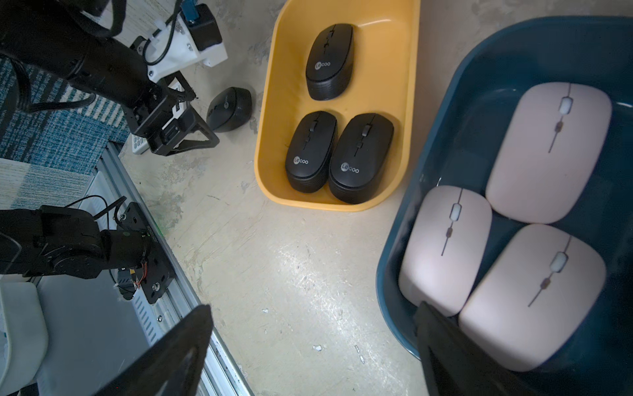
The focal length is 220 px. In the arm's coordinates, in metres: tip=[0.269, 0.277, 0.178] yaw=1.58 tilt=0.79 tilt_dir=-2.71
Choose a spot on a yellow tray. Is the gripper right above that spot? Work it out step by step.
Yellow tray: at (385, 22)
Where the gripper would land: (372, 283)
Error right in the picture ≈ 0.037 m
Error up in the picture ≈ 0.285 m
Picture right, in the arm's axes = (cos(yaw), sin(yaw)) = (cos(1.58), sin(1.58)) = (-0.009, 1.000)
Picture up, in the arm's axes = (-sin(yaw), cos(yaw)) = (-1.000, -0.009)
Move = error right × picture right + error up × picture up = 0.037 × (-0.009, 1.000) + 0.285 × (-1.000, -0.009) = (-0.285, 0.034) m
Goal = tip + move = (0.269, 0.277) + (-0.285, 0.034) = (-0.016, 0.311) m
Distance to move = √((-0.285)² + 0.034²) = 0.287 m
Lined up (within 0.02 m)? 0.287 ≥ 0.02, so no
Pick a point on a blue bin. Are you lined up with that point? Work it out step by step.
Blue bin: at (561, 37)
Where the gripper would land: (372, 283)
Error right in the picture ≈ 0.156 m
Error up in the picture ≈ 0.173 m
Picture right, in the arm's axes = (cos(yaw), sin(yaw)) = (cos(1.58), sin(1.58)) = (-0.009, 1.000)
Picture up, in the arm's axes = (-sin(yaw), cos(yaw)) = (-1.000, -0.009)
Move = error right × picture right + error up × picture up = 0.156 × (-0.009, 1.000) + 0.173 × (-1.000, -0.009) = (-0.174, 0.154) m
Goal = tip + move = (0.269, 0.277) + (-0.174, 0.154) = (0.095, 0.431) m
Distance to move = √((-0.174)² + 0.154²) = 0.232 m
Lined up (within 0.02 m)? 0.232 ≥ 0.02, so no
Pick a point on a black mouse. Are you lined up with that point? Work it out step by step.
Black mouse: at (330, 59)
Where the gripper would land: (372, 283)
Error right in the picture ≈ -0.029 m
Error up in the picture ≈ 0.241 m
Picture right, in the arm's axes = (cos(yaw), sin(yaw)) = (cos(1.58), sin(1.58)) = (-0.009, 1.000)
Picture up, in the arm's axes = (-sin(yaw), cos(yaw)) = (-1.000, -0.009)
Move = error right × picture right + error up × picture up = -0.029 × (-0.009, 1.000) + 0.241 × (-1.000, -0.009) = (-0.241, -0.031) m
Goal = tip + move = (0.269, 0.277) + (-0.241, -0.031) = (0.028, 0.246) m
Distance to move = √((-0.241)² + (-0.031)²) = 0.243 m
Lined up (within 0.02 m)? 0.243 ≥ 0.02, so no
